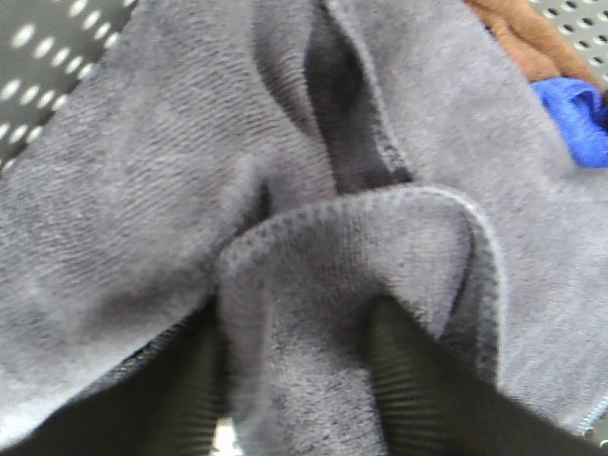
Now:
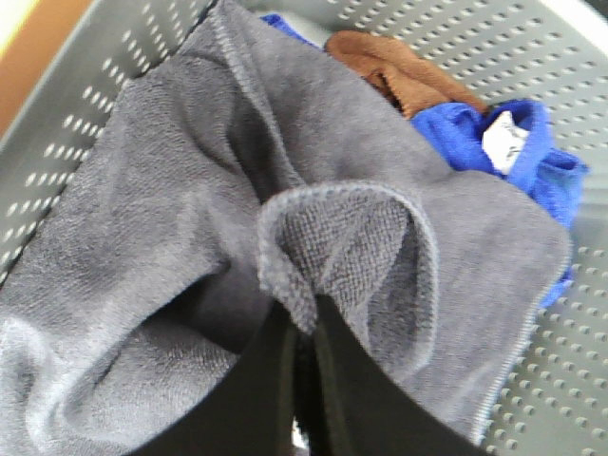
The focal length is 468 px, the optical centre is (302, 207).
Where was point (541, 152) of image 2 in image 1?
out of view
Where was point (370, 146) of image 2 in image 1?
[486, 117]
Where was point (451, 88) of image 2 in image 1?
[569, 60]
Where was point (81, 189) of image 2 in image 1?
[77, 123]
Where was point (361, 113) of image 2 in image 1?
[477, 69]
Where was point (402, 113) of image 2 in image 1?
hidden
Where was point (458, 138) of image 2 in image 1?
[579, 124]
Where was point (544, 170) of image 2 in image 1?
out of view
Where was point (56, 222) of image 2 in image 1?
[33, 168]
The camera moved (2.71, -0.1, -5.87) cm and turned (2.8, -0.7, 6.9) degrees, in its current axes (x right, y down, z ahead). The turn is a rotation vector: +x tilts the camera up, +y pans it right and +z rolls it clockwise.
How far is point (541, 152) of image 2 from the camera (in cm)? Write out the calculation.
Match in image 1: out of view, so can't triangulate
Estimated depth ≈ 24.6 cm
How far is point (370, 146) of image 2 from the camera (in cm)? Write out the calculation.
Match in image 1: (486, 117)
Lens distortion: small
Without the rotation = (486, 117) rotated by (-2.8, 0.7, -6.9) degrees = (480, 118)
Parallax in x = 480 − 370 = 110 px
Pixels from centre = 480 − 302 = 178 px
Depth = (focal length × move right − pixels from centre × move ahead) ÷ parallax = (468 × 2.71 − 178 × (-5.87)) ÷ 110 = (1268.28 − (-1044.86)) ÷ 110 = 2313.14 ÷ 110 = 21.0 cm
